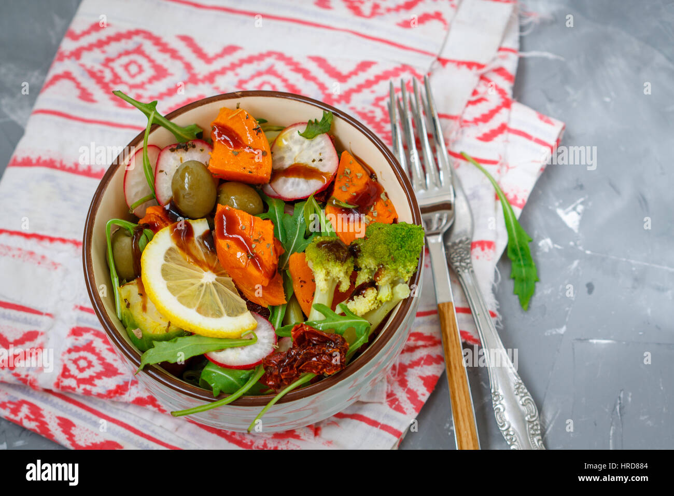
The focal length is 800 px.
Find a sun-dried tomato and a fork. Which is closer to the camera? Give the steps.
Sun-dried tomato: pixel (305, 357), depth ≈ 30.4 cm
Fork: pixel (434, 231), depth ≈ 39.9 cm
Comparison: 30.4 < 39.9
Closer to the camera: sun-dried tomato
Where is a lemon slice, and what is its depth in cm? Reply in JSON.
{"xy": [193, 282], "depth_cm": 32.3}
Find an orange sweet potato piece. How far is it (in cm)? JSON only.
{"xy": [359, 196], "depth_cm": 34.7}
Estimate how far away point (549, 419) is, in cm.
38.8
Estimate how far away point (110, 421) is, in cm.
38.5
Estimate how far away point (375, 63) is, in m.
0.448
